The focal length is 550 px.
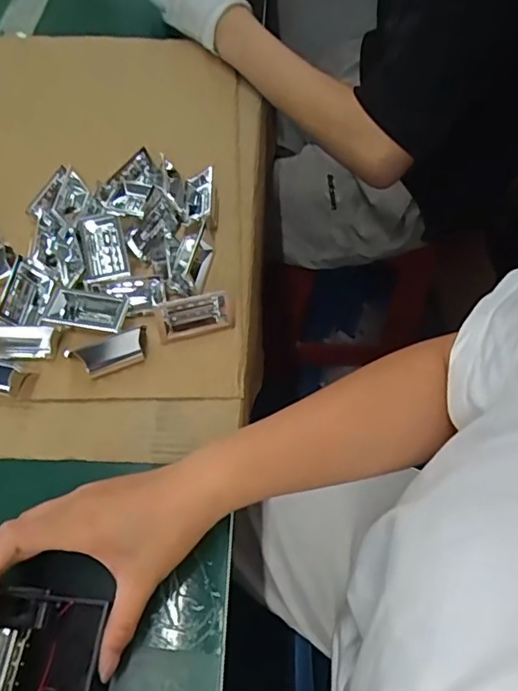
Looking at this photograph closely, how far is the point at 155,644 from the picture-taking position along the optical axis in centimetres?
35.5

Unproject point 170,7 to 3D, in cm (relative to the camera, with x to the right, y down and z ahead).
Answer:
(-10.9, -41.5, 67.6)

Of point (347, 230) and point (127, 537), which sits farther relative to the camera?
point (347, 230)

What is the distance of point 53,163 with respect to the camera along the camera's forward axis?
703mm

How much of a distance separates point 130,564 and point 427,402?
0.224m

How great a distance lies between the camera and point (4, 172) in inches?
27.93

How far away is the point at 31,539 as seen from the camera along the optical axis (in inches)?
12.38

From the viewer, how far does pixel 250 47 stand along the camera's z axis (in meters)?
0.627

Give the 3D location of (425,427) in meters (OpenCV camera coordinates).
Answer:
(0.114, 0.056, 0.377)

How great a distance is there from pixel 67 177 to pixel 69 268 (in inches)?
3.76

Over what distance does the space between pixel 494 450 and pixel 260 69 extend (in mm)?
510

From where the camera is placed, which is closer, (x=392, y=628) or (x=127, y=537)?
(x=392, y=628)

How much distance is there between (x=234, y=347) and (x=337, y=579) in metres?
0.267

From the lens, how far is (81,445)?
42.4 centimetres

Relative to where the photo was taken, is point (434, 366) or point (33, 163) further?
point (33, 163)

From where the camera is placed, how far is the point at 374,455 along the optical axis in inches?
15.29

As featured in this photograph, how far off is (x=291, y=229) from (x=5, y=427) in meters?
0.586

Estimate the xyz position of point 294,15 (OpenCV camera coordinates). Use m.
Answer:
(0.066, -0.623, 1.040)

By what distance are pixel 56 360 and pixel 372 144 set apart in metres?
0.375

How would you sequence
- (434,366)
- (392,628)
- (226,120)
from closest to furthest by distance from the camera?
(392,628) < (434,366) < (226,120)

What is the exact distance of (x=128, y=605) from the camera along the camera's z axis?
13.06 inches

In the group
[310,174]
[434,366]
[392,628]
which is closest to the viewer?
[392,628]

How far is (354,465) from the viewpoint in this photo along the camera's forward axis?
39.2 cm
